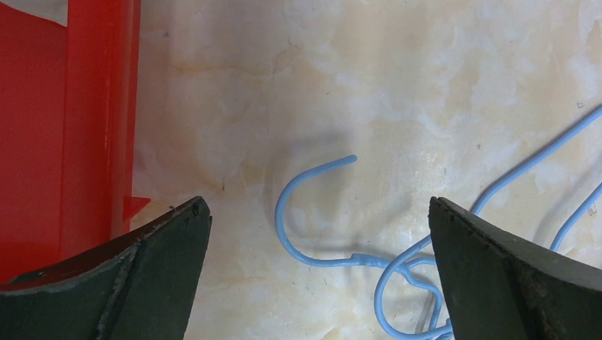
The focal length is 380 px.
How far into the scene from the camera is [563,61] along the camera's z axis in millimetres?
197

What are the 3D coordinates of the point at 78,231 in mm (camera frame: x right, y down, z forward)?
(-70, 19, 121)

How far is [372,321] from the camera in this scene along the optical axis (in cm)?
21.3

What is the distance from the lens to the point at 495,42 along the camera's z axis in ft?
0.630

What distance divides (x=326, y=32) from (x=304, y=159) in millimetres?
65

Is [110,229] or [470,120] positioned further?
[470,120]

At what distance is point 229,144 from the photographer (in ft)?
0.624

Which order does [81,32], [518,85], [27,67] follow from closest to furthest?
[81,32], [27,67], [518,85]

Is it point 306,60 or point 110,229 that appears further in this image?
point 306,60

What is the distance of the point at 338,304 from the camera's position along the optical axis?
8.23 inches

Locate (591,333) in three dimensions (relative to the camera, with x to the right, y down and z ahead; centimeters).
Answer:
(4.8, 2.7, 6.0)

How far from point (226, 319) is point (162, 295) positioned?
4.22 inches

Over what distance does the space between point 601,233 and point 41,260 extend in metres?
0.308

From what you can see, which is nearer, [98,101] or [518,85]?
[98,101]

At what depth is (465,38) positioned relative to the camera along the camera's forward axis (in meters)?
0.191

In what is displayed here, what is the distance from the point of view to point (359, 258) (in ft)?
0.647

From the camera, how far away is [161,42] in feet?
0.590

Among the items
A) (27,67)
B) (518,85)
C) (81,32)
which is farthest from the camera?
(518,85)

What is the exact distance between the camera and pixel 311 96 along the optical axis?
189 millimetres

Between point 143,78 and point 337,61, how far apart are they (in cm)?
9.4

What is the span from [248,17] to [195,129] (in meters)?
0.060

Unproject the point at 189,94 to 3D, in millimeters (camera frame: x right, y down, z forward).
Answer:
(-54, -37, 185)

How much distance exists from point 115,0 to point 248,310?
0.159m
